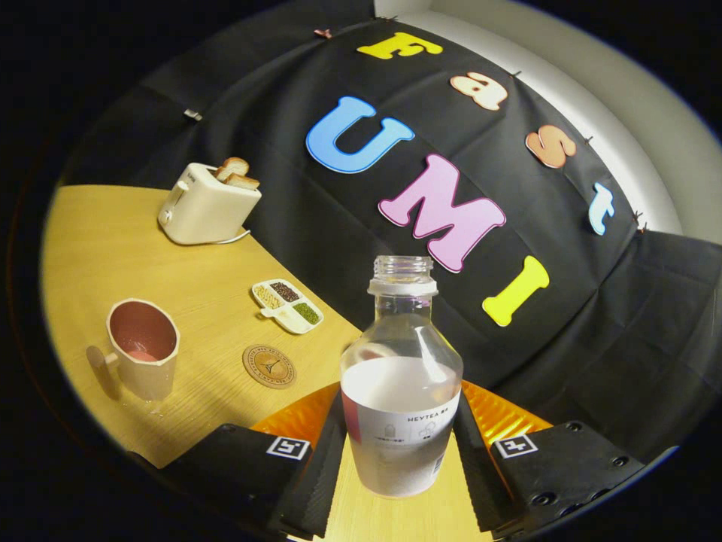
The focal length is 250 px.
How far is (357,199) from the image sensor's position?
0.746 meters

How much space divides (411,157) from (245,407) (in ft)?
2.712

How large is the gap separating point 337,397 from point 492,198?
820mm

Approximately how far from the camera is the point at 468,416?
0.086 metres

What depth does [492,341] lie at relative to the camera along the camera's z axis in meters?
0.771

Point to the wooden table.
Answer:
(165, 301)

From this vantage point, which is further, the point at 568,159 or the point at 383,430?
the point at 568,159

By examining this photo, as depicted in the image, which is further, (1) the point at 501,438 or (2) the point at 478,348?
(2) the point at 478,348

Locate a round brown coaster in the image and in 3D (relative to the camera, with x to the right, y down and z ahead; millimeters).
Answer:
[269, 366], at (-136, 152, 311)

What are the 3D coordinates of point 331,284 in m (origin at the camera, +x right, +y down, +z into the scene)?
(-0.097, 0.050, 0.791)

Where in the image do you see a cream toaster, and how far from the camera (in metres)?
[206,207], 0.403 metres

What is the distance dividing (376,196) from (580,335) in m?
0.979

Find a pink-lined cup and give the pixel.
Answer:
(142, 357)

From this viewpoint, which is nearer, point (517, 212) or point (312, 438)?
point (312, 438)

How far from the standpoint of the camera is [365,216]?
0.750 meters

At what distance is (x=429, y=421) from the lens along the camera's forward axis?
0.282 ft

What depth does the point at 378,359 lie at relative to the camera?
3.89 inches

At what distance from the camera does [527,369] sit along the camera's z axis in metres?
0.743

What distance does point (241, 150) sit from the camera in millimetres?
756

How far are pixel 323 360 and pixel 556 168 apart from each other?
1.071 meters

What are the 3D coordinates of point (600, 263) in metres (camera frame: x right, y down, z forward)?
(1.005, -0.056, 0.679)
